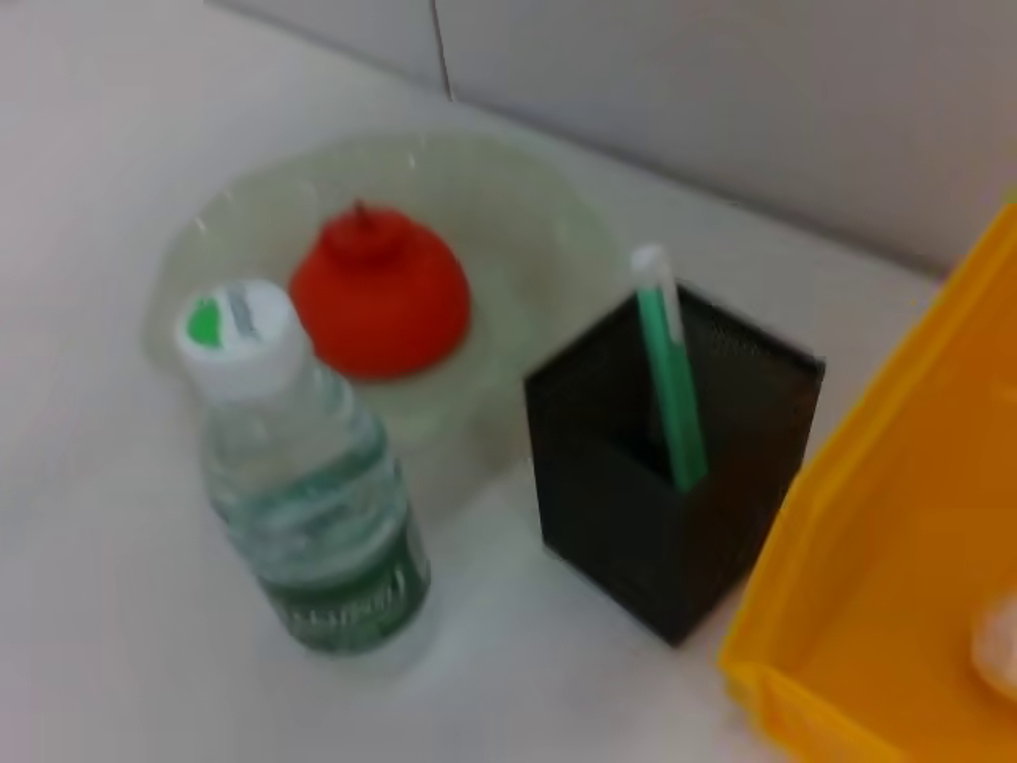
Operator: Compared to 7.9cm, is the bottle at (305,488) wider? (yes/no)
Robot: No
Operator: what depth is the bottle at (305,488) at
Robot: That's 28.7cm.
